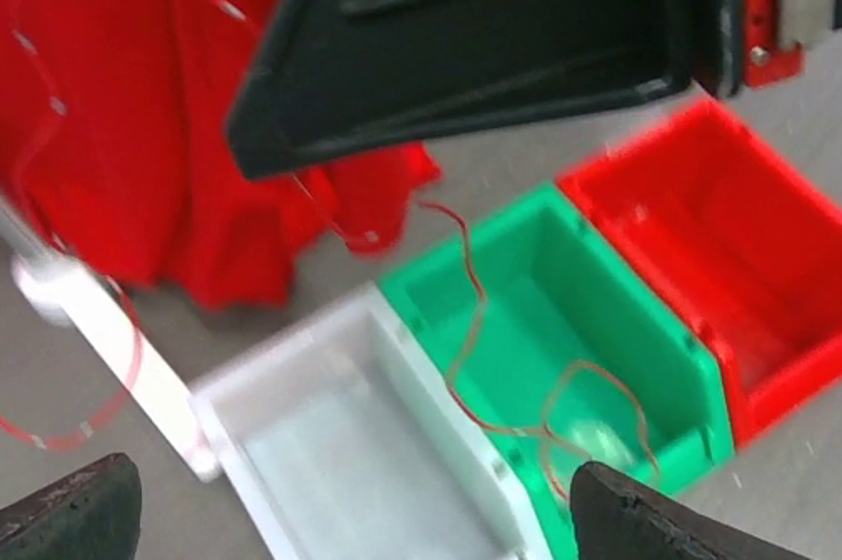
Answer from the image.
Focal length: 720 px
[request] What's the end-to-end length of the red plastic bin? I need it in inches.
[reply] In the real world, the longest dimension of the red plastic bin is about 7.1 inches.
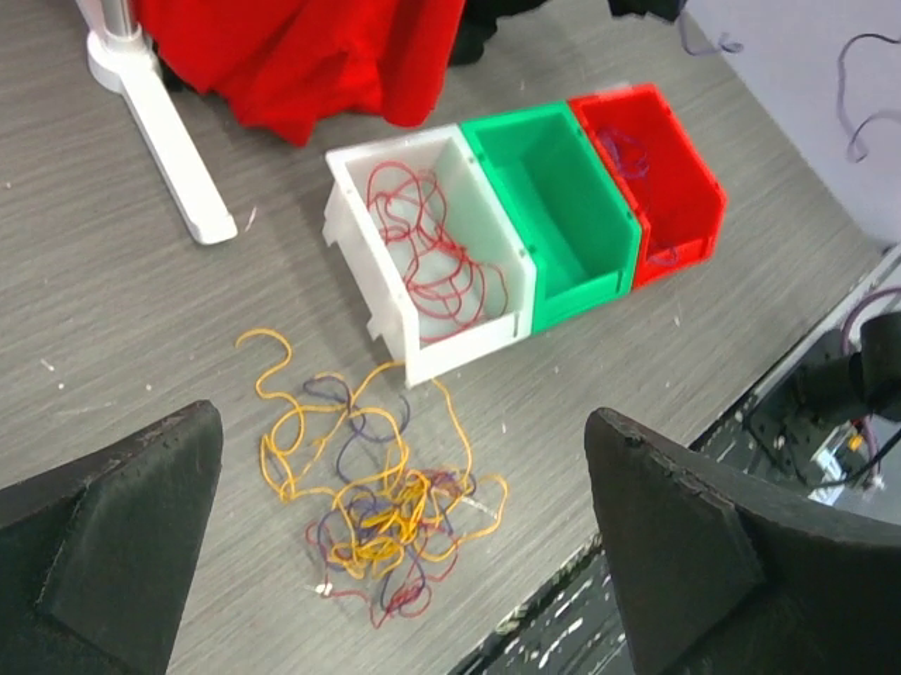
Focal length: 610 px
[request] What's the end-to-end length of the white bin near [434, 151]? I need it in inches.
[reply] In the real world, the longest dimension of the white bin near [434, 151] is about 7.3 inches.
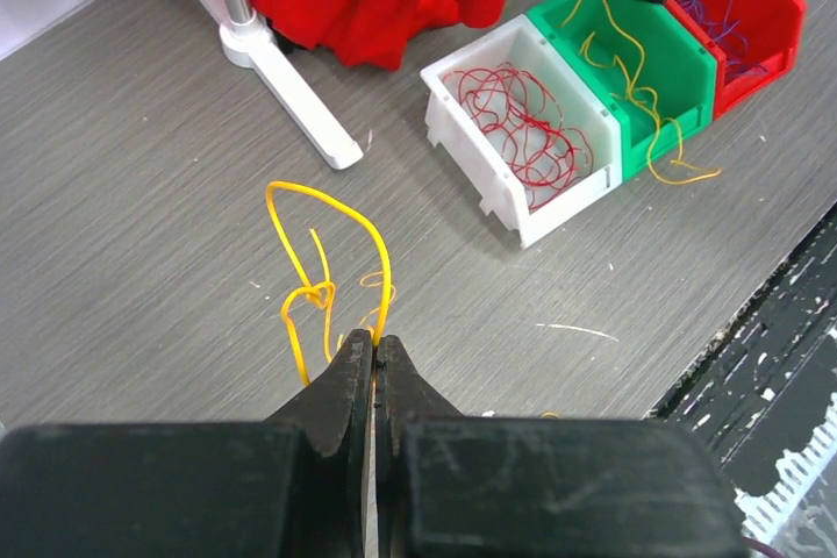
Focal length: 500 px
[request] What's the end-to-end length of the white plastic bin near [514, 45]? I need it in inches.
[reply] In the real world, the longest dimension of the white plastic bin near [514, 45] is about 7.3 inches.
